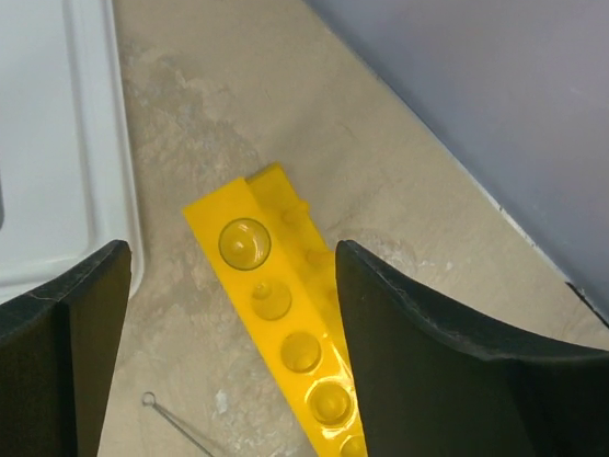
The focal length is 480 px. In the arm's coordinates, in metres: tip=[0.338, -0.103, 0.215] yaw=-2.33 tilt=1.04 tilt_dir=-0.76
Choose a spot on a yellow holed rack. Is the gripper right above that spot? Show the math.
Yellow holed rack: at (268, 254)
Going straight down, the gripper lands at: (232, 259)
Error right in the image ~ 0.019 m
Error up in the image ~ 0.002 m
Image right, in the arm's axes = (cos(yaw), sin(yaw)) = (cos(-2.33), sin(-2.33)) = (-0.688, -0.725)
Image up, in the arm's axes = (-sin(yaw), cos(yaw)) = (0.725, -0.688)
Move = error right * image right + error up * image up = 0.019 * (-0.688, -0.725) + 0.002 * (0.725, -0.688) = (-0.012, -0.015) m
New position = tip + move = (0.338, -0.103) + (-0.012, -0.015) = (0.326, -0.118) m
Length of the move = sqrt((-0.012)**2 + (-0.015)**2) = 0.019 m
Lined up (within 0.02 m)? 0.019 < 0.02, so yes
